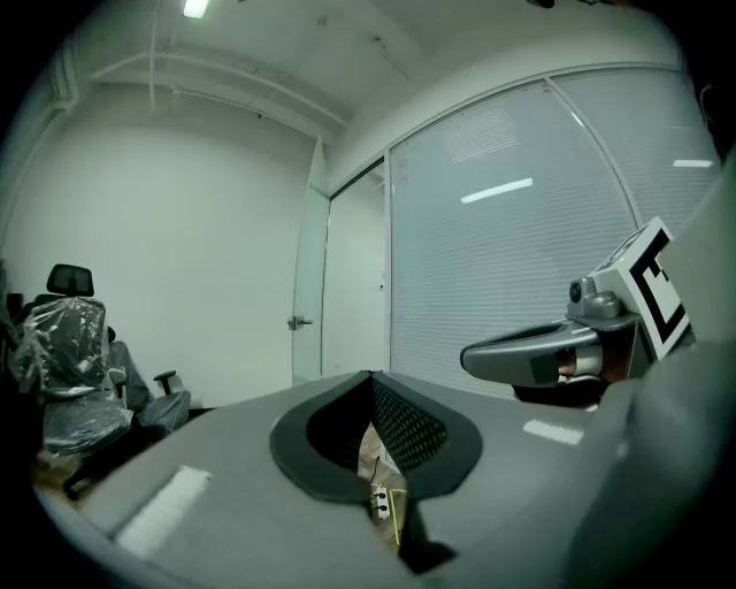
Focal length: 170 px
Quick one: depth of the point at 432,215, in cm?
Maybe 85.3 cm.

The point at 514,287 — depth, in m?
The depth is 0.563 m.

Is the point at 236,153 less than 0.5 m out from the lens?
no

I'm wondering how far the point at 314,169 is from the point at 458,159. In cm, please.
Somewhere around 84.3 cm.

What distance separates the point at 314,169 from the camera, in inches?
Estimated at 36.4 in.

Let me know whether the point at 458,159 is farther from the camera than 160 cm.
no

